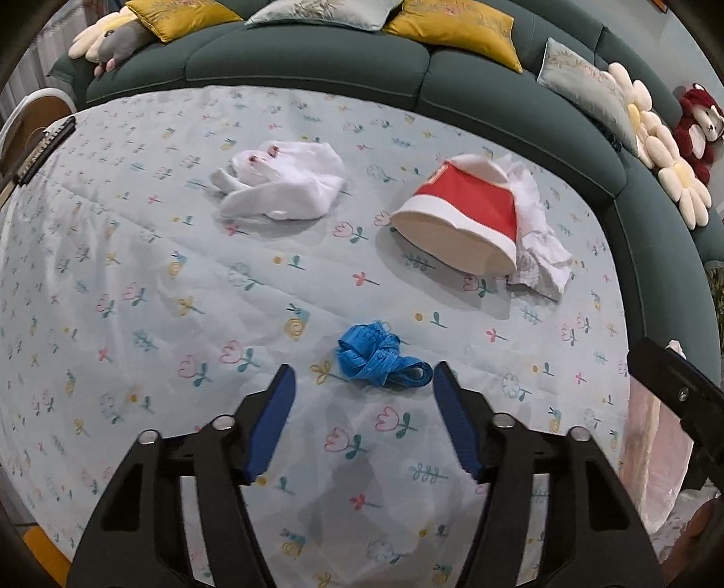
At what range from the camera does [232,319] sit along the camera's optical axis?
0.511ft

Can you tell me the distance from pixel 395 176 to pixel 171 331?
0.209 m

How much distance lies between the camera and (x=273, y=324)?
158 millimetres

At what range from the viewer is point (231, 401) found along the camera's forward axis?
0.137m

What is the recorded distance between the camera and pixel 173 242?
170 millimetres

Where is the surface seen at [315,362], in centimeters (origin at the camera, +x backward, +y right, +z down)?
(-15.3, -2.7, 3.9)

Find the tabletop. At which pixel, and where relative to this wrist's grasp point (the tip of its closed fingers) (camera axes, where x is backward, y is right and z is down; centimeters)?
(136, 253), offset (-3.1, -17.5, -6.5)

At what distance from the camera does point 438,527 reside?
119 millimetres

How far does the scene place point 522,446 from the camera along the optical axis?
61 millimetres

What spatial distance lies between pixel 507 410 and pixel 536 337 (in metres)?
0.061

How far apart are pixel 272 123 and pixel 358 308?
21.5 centimetres

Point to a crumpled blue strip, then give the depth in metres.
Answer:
(378, 355), 0.135 metres

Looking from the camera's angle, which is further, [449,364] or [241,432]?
[449,364]

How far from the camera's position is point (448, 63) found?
522 mm

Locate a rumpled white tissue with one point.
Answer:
(539,235)

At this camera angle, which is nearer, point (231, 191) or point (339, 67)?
point (231, 191)

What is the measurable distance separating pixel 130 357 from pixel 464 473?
0.739ft

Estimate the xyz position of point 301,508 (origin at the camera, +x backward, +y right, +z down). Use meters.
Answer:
(-0.117, -0.034, 0.118)

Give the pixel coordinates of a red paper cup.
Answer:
[466, 217]

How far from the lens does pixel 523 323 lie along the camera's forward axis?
181mm
